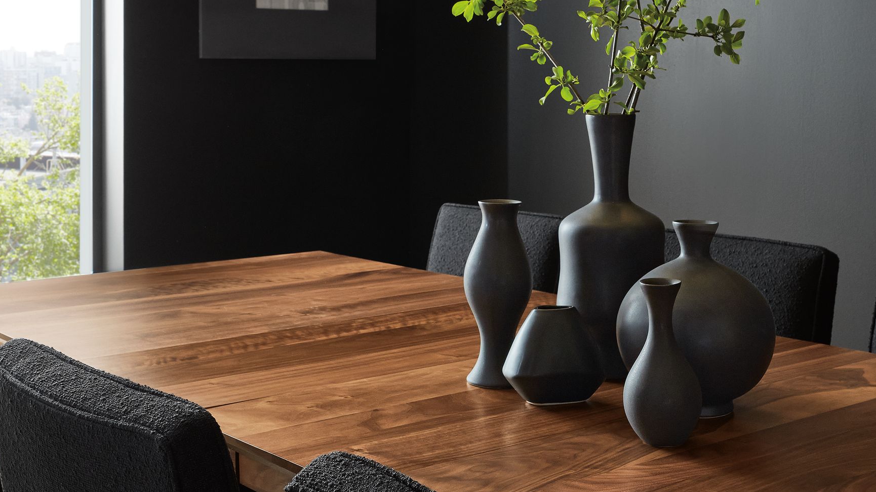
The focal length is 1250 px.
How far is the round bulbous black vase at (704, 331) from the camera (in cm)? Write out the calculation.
Edge pixels: (717, 226), (624, 362)
Physical size ≈ 20.1 cm
Size in pixels = sqrt((717 - 624)^2 + (362 - 226)^2) = 165 px
Depth = focal length * physical size / size in pixels = 1250 * 20.1 / 165 = 152.3 cm
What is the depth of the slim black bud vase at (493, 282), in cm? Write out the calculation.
Edge pixels: (496, 199), (496, 388)
Physical size ≈ 26.1 cm
Size in pixels = 388 - 199 = 189 px
Depth = focal length * physical size / size in pixels = 1250 * 26.1 / 189 = 172.6 cm
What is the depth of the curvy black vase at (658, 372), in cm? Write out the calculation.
Edge pixels: (662, 278), (662, 447)
Physical size ≈ 19.4 cm
Size in pixels = 447 - 278 = 169 px
Depth = focal length * physical size / size in pixels = 1250 * 19.4 / 169 = 143.5 cm
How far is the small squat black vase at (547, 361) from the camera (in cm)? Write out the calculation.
Edge pixels: (502, 369), (603, 369)
Physical size ≈ 13.1 cm
Size in pixels = 603 - 502 = 101 px
Depth = focal length * physical size / size in pixels = 1250 * 13.1 / 101 = 162.1 cm
